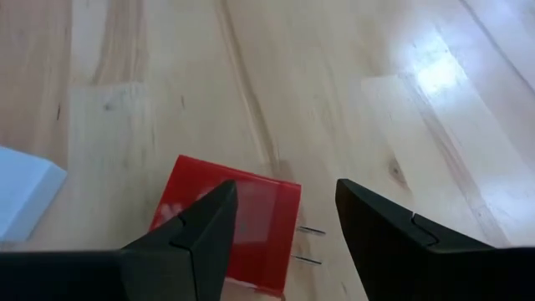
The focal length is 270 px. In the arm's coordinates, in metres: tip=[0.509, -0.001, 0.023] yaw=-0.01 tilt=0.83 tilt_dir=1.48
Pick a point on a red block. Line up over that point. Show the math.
Red block: at (261, 230)
Spot straight below the gripper: (290, 199)
Gap right in the image ≈ -0.013 m
Gap up in the image ≈ -0.013 m
Image right, in the arm's axes = (cos(yaw), sin(yaw)) = (cos(-0.01), sin(-0.01)) = (1.000, -0.010)
Image up, in the arm's axes = (-sin(yaw), cos(yaw)) = (0.010, 1.000)
Move = gap right · image right + gap up · image up = -0.013 · (1.000, -0.010) + (-0.013) · (0.010, 1.000) = (-0.013, -0.013) m
New position = tip + move = (0.509, -0.001) + (-0.013, -0.013) = (0.496, -0.014) m
Distance to move = √((-0.013)² + (-0.013)²) = 0.018 m
Lined up before the move (within 0.02 m)? 0.018 < 0.02, so yes
